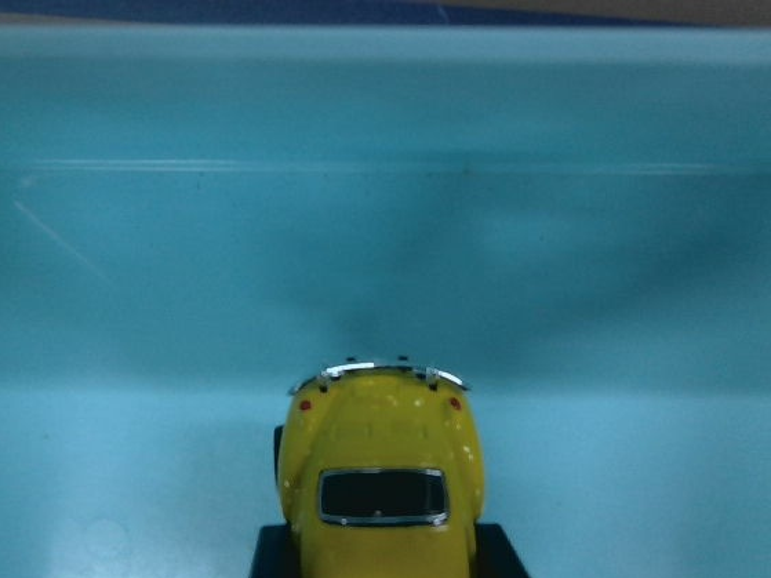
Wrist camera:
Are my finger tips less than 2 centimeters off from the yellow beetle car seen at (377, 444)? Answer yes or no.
No.

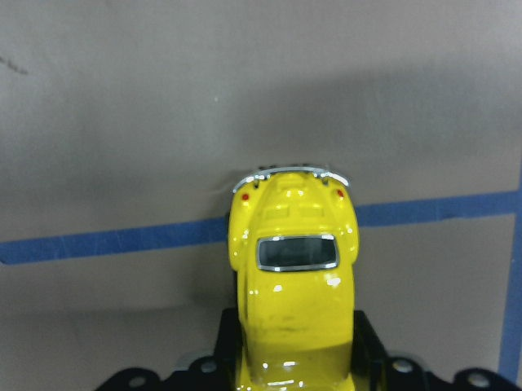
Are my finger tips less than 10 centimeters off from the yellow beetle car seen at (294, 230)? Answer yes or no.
Yes.

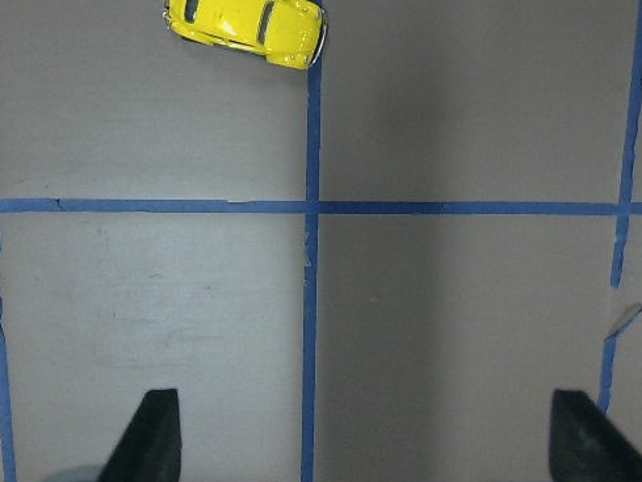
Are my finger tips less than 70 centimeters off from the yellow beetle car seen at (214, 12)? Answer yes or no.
Yes.

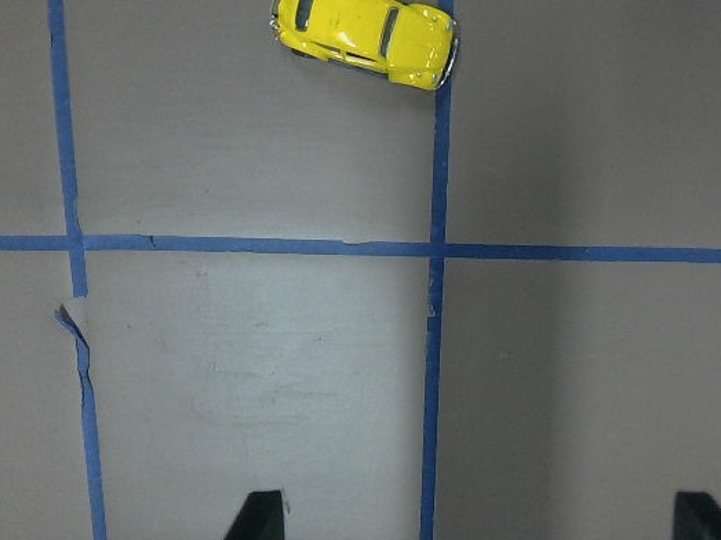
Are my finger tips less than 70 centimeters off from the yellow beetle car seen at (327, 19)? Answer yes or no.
Yes.

